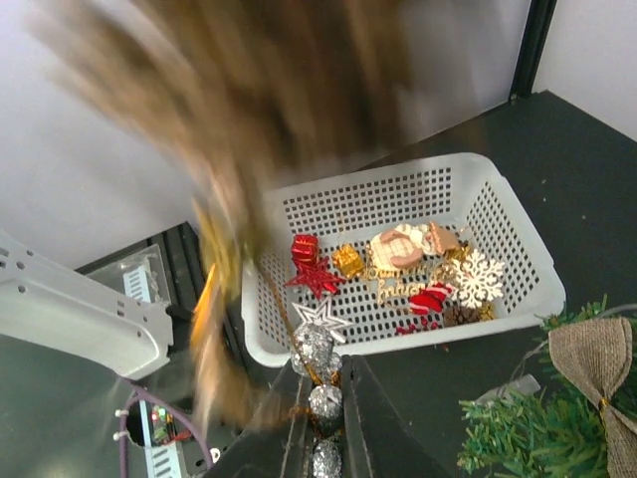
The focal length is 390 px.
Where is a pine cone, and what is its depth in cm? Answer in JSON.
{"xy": [456, 316], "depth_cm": 47.6}
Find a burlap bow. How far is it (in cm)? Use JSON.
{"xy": [591, 351], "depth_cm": 20.6}
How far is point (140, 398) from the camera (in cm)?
52.0
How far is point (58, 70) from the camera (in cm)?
47.9
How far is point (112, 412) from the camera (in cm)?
51.9
